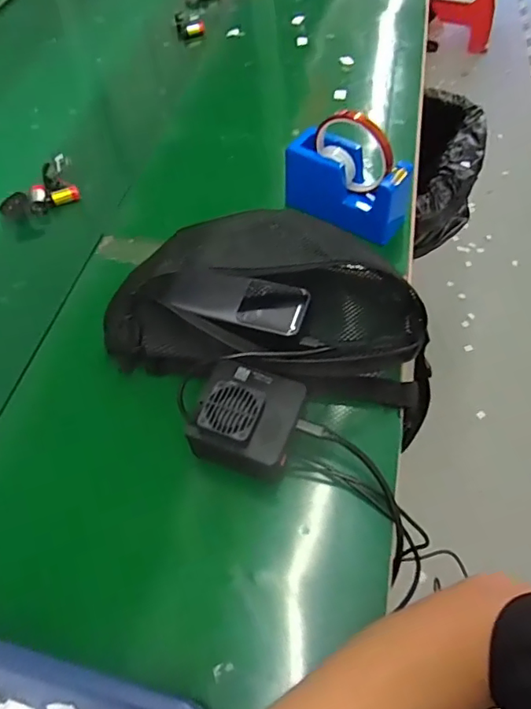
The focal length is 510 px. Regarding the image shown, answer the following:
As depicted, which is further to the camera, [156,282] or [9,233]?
[9,233]

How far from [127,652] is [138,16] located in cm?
105.9

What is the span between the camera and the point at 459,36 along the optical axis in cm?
212.0

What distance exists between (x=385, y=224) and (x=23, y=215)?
0.410 metres

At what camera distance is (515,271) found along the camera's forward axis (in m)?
1.516

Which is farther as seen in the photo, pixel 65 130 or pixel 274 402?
pixel 65 130

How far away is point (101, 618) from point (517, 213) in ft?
5.097

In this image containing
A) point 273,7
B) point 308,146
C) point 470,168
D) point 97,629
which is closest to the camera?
point 308,146

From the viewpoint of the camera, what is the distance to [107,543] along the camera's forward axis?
0.700 metres

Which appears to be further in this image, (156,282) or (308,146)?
(308,146)

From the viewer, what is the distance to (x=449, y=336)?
139.5 centimetres

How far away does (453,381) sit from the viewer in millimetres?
1399

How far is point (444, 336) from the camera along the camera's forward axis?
1.405m

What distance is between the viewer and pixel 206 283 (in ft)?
1.478

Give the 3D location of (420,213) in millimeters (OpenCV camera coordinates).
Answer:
(270, -246, 869)

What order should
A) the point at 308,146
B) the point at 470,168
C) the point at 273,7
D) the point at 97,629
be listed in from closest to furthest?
1. the point at 308,146
2. the point at 97,629
3. the point at 470,168
4. the point at 273,7

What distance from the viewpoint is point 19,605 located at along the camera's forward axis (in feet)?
2.064

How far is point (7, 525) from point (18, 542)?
2.5cm

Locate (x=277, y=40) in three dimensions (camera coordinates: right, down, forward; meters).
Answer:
(0.026, -0.672, 1.060)

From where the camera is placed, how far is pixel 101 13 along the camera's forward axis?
95.5 centimetres

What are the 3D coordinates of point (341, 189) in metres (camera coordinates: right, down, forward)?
(0.081, -0.176, 0.533)

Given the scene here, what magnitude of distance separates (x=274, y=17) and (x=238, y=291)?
86.7cm

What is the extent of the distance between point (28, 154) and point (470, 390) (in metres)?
1.169
